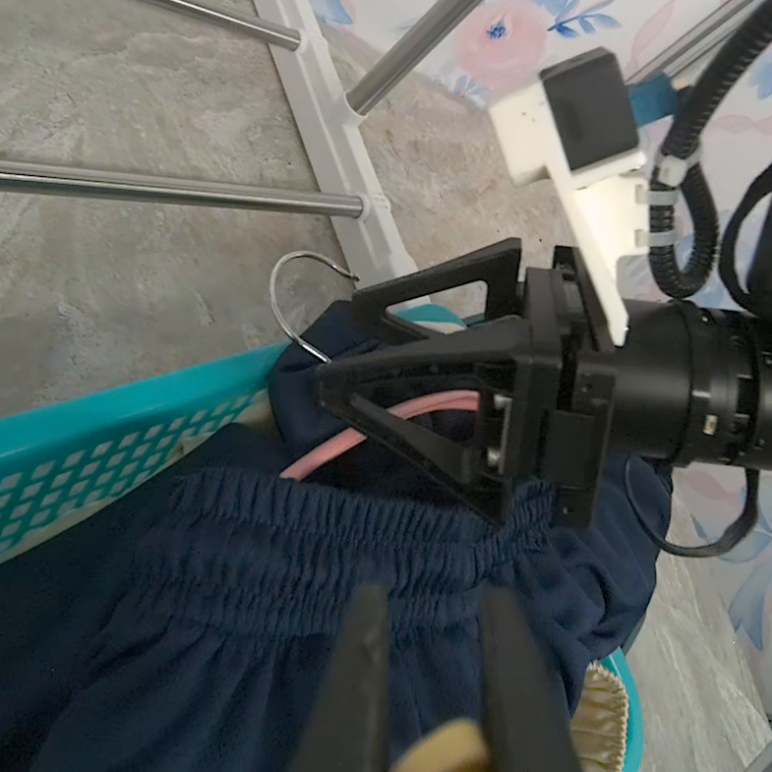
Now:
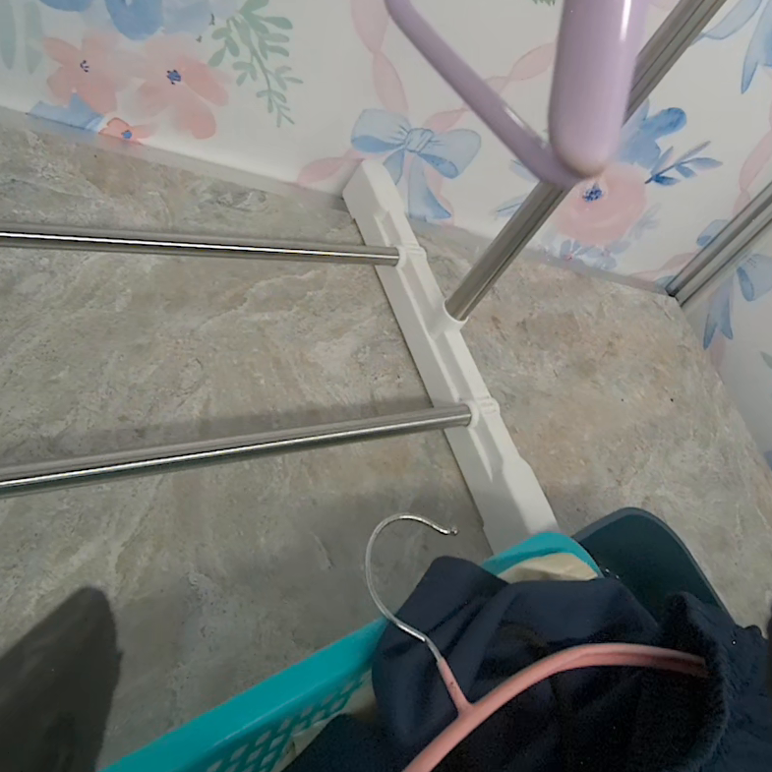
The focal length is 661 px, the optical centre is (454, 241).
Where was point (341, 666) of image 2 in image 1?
[238, 377]
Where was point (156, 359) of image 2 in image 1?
[20, 83]
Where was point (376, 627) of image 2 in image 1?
[274, 349]
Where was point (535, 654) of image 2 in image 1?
[422, 391]
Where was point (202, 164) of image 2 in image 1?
out of view
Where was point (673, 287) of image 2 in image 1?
hidden
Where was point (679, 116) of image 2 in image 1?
out of view
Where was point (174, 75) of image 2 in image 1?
out of view
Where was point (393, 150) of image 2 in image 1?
out of view
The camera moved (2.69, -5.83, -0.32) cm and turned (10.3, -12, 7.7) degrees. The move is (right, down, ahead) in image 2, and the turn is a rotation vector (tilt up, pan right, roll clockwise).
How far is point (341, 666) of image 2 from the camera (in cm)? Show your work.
Match in image 1: (238, 377)
Lens distortion: small, but non-square pixels can throw off triangulation
Depth by eye ~ 28.3 cm
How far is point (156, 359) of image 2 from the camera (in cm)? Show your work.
Match in image 1: (20, 83)
Lens distortion: small, but non-square pixels can throw off triangulation
Depth by eye ~ 45.0 cm
